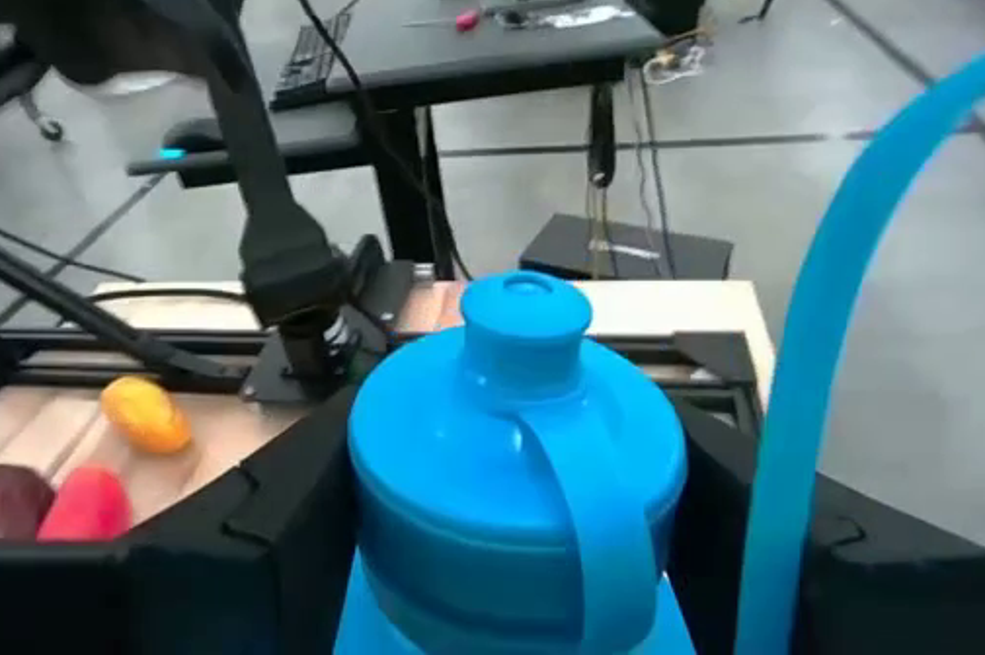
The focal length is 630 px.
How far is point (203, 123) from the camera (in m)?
0.94
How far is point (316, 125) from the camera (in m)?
0.97
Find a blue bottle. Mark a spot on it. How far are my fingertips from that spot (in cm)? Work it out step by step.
Where the fingertips would meet: at (502, 412), depth: about 10.9 cm
Blue bottle: at (515, 433), depth: about 7.6 cm
Ahead = object depth - fingertip depth = 7.6 - 10.9 = -3.3 cm
Right of the fingertips: about -0.2 cm
Down from the fingertips: about -0.3 cm
Distance = sqrt(ahead^2 + right^2 + down^2) = sqrt((-3.3)^2 + (-0.2)^2 + (-0.3)^2) = 3.3 cm
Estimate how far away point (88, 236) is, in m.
2.61
